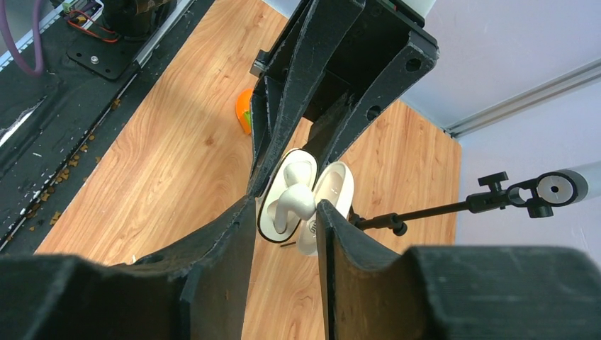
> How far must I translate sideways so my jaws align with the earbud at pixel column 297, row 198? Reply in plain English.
Relative to the jaws, the side-to-side position of the earbud at pixel column 297, row 198 is 0.006 metres to the right.
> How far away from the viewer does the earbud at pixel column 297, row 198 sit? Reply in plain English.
The depth at the earbud at pixel column 297, row 198 is 0.150 metres.
